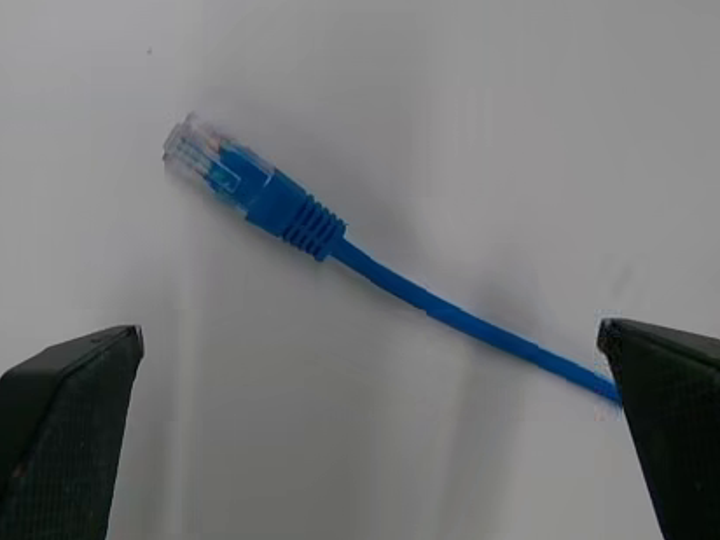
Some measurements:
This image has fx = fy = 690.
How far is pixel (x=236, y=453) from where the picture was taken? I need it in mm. about 162mm
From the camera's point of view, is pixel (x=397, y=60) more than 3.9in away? yes
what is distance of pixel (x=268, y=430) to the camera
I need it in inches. about 6.4in
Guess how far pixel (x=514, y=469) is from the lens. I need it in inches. about 7.1in
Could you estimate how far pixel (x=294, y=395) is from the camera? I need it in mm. about 163mm
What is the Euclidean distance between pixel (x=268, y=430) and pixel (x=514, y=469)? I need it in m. about 0.066m
